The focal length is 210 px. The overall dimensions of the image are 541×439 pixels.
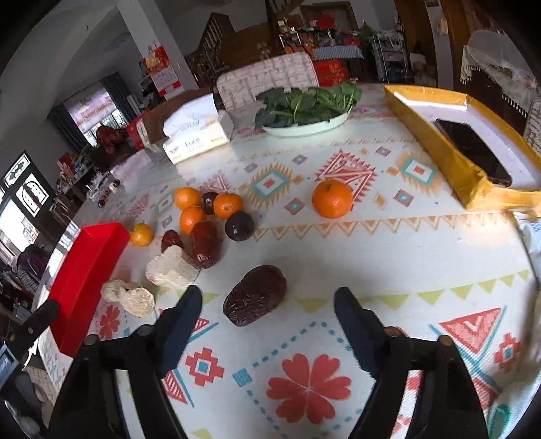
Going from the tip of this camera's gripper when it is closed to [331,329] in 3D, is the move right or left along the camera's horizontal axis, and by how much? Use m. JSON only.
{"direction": "right", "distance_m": 0.042}

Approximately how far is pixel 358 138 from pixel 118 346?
328 millimetres

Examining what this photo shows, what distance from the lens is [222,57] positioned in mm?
2654

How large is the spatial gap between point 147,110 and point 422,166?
10.276 feet

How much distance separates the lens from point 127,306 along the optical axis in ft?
0.546

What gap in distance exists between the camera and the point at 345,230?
6.75 inches

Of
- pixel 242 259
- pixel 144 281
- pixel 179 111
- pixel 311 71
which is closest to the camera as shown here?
pixel 242 259

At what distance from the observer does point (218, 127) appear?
1.141 feet

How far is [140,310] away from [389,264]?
9.17 inches

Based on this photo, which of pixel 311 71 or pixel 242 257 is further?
pixel 311 71

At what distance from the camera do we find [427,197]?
0.159 meters

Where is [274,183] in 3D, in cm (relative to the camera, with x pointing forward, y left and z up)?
(24.4, -0.9, 6.0)

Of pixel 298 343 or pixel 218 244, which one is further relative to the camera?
pixel 218 244

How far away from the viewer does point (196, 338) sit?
151mm

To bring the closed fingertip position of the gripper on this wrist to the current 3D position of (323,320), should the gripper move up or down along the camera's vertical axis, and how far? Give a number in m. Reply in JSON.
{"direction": "down", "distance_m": 0.024}

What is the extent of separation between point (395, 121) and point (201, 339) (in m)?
0.400

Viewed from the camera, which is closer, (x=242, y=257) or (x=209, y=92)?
(x=242, y=257)

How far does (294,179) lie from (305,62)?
28.36 inches

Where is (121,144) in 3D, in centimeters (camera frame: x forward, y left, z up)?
(273.0, 255.3, 156.9)

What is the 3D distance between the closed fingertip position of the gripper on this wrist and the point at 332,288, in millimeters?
50

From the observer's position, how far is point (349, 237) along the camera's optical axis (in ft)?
0.544

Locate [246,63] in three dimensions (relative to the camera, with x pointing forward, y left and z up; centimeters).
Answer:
(262.4, 35.3, 285.8)

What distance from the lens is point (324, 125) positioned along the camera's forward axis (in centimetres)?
27.7

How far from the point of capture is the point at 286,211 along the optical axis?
0.208 metres

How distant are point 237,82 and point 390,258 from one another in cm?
86.4

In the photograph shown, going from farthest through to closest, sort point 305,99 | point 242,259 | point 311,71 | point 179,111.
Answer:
1. point 311,71
2. point 179,111
3. point 305,99
4. point 242,259

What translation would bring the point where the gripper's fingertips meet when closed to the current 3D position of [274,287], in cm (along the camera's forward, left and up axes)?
(0.7, -0.3, 0.0)
